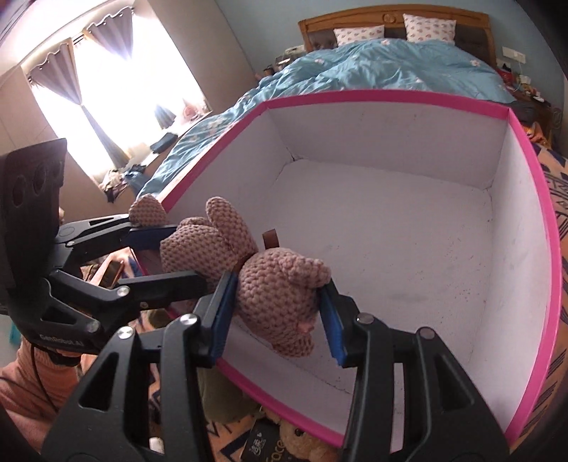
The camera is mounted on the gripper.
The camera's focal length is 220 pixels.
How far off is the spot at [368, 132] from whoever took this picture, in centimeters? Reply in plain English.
The range from the camera to the spot at [368, 132] is 19.2cm.

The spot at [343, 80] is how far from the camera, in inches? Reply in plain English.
The distance between the lens and the spot at [343, 80] is 28.7in.

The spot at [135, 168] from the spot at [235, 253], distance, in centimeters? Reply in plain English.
Taking depth into account, the spot at [135, 168] and the spot at [235, 253] are 222.4cm apart.

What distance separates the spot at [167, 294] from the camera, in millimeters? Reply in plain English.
From the viewpoint of this photo, the spot at [167, 294] is 102mm away.

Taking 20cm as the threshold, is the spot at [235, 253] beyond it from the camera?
no

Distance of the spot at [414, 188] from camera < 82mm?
no

